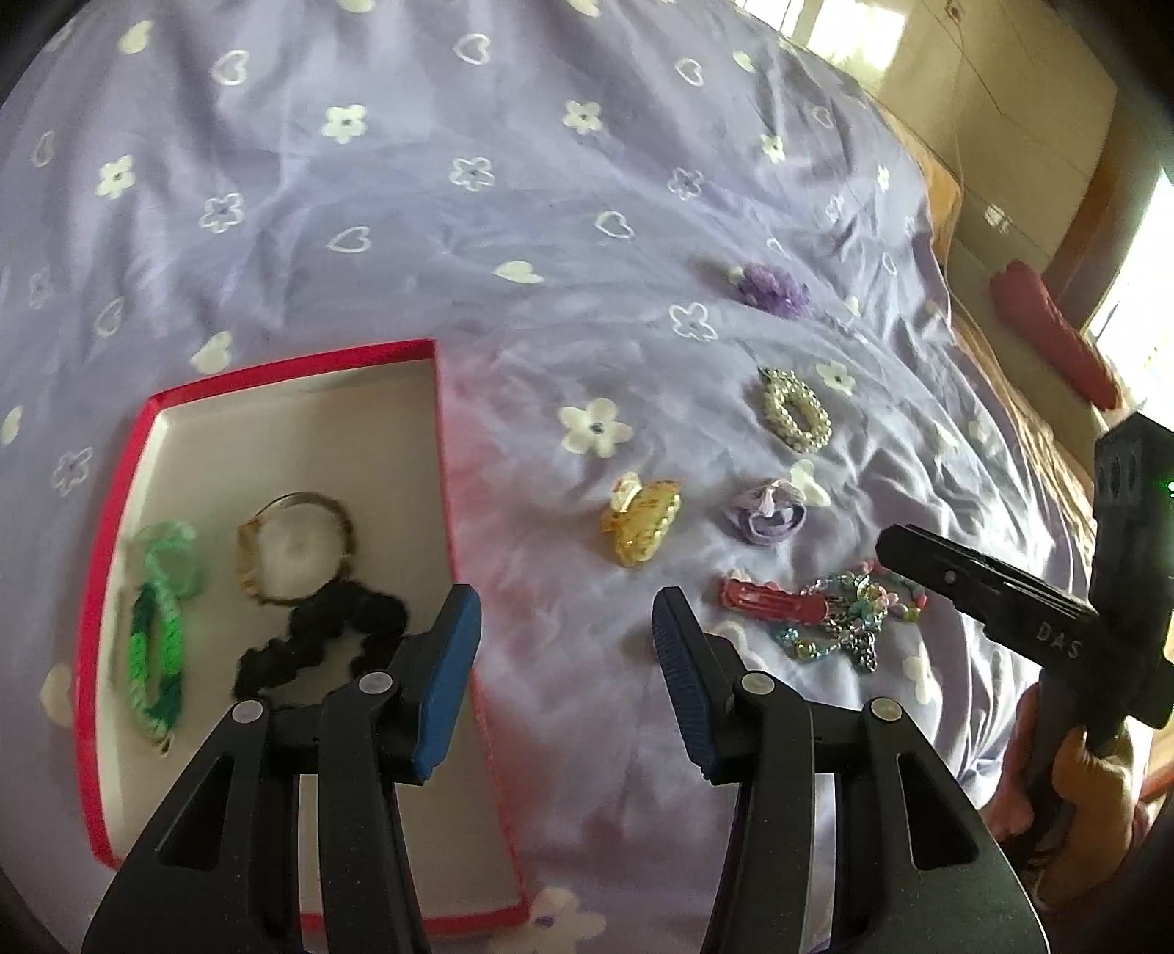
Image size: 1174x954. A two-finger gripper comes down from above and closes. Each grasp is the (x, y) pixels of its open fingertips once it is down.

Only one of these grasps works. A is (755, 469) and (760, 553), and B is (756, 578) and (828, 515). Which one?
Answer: A

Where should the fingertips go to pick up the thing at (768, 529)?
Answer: [[726, 537], [806, 488]]

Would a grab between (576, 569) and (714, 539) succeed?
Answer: No

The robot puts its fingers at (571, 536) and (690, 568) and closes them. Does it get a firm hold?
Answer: No

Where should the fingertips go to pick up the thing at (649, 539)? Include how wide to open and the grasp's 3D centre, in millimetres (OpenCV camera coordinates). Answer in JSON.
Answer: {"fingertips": [[589, 495], [683, 543]], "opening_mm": 53, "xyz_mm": [35, 18, 225]}

